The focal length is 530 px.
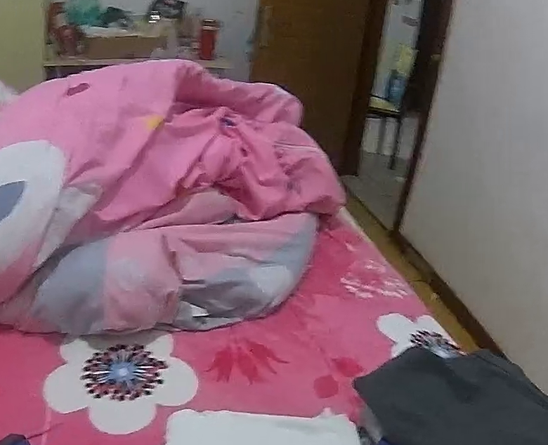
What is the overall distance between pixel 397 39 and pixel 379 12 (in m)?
0.891

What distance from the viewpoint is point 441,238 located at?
2.030m

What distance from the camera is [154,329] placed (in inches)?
33.36

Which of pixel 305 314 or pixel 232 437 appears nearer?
pixel 232 437

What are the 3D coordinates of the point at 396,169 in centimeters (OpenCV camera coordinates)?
(75.8, -34.3, 319.6)

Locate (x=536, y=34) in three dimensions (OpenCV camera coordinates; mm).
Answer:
(840, -631, 1453)

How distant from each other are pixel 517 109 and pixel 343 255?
0.899m

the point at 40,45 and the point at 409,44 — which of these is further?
the point at 409,44

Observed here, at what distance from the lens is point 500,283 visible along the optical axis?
1.690m

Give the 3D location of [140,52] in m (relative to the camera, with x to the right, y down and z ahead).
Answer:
(-0.538, -0.740, 2.104)

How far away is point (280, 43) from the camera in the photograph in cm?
226.8

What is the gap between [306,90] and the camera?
8.194 ft

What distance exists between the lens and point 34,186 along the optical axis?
0.745 metres

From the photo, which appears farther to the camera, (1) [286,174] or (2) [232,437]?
(1) [286,174]

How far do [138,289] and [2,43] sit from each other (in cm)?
158.8

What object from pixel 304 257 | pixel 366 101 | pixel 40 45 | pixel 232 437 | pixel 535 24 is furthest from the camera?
pixel 366 101

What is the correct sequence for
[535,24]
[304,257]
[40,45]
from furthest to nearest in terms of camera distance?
[40,45] → [535,24] → [304,257]

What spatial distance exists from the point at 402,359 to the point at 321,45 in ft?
6.746

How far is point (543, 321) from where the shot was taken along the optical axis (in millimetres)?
1489

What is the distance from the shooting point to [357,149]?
9.462ft

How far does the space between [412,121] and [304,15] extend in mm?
1219

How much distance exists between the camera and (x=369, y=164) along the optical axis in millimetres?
3218

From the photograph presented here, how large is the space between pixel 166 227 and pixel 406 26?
3645 millimetres
